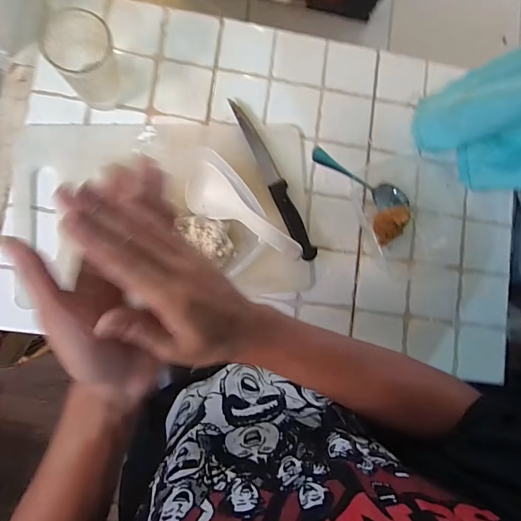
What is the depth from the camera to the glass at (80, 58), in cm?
50.5
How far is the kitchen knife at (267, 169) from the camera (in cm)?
56.6
